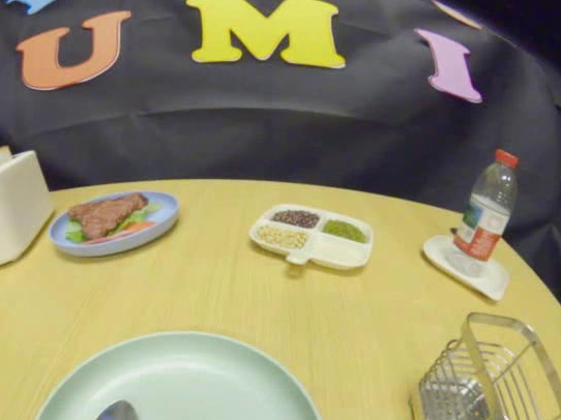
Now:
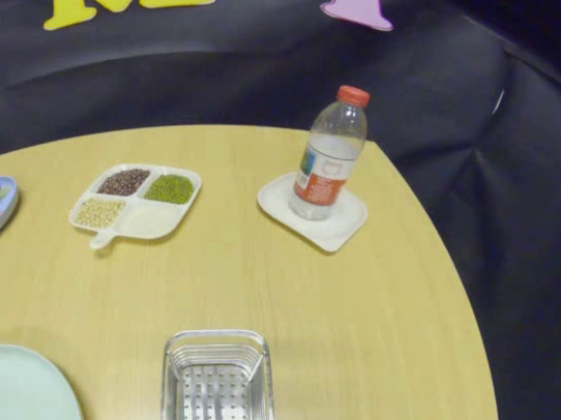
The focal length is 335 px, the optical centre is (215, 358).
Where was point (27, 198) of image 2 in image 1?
[184, 216]
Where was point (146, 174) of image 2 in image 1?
[315, 216]
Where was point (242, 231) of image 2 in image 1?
[418, 276]
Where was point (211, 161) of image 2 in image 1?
[366, 218]
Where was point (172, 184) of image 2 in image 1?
[344, 228]
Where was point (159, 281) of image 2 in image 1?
[362, 307]
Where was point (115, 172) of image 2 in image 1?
[283, 209]
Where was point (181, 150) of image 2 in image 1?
[334, 205]
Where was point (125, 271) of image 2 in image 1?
[320, 294]
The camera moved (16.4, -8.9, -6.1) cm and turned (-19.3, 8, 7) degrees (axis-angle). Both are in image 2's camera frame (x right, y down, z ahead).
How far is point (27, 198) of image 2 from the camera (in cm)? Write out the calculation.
Same point in image 1: (184, 216)
Lens distortion: too large to triangulate
Depth ≈ 43.4 cm
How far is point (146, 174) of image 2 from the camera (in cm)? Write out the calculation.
Same point in image 1: (315, 216)
Lens distortion: too large to triangulate
Depth ≈ 42.6 cm
